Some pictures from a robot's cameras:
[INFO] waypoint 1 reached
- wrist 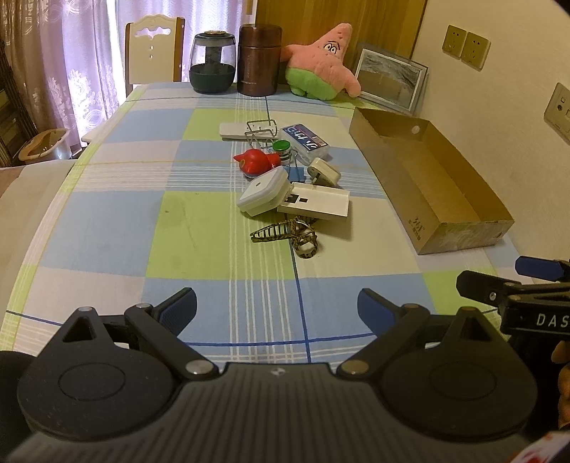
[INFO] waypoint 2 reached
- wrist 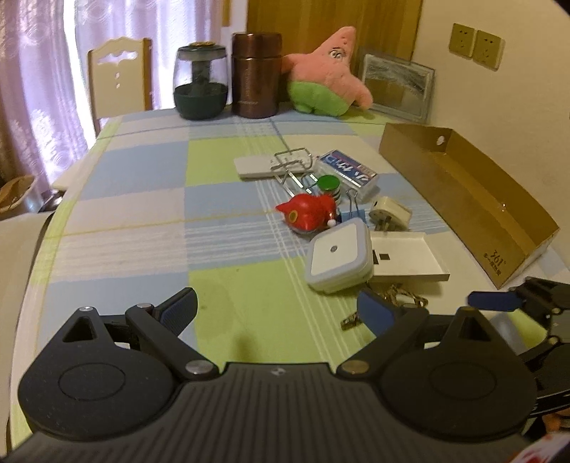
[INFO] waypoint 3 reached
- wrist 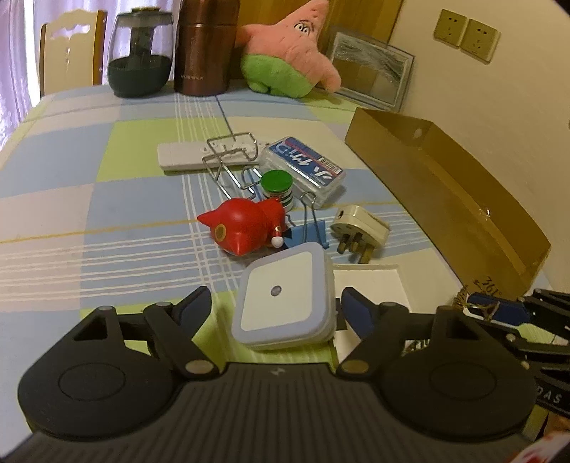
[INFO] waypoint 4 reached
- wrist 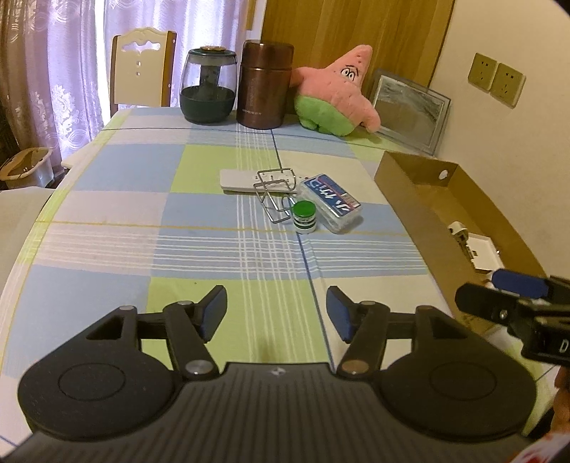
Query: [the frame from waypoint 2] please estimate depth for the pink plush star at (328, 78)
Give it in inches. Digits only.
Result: 19.7
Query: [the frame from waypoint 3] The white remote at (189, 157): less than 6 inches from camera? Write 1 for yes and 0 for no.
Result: 0
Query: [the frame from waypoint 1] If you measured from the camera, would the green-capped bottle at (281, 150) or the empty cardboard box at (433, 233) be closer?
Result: empty cardboard box
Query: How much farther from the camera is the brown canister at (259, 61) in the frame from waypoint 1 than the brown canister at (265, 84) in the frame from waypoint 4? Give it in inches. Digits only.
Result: 3.1
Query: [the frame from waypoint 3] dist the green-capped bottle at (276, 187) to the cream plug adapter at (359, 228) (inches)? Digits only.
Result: 3.3
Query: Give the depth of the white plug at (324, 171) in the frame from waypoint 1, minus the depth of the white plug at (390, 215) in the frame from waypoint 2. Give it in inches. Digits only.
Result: 3.5
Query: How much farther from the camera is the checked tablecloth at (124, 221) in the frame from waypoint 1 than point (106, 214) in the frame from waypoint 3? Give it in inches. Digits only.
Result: 4.4
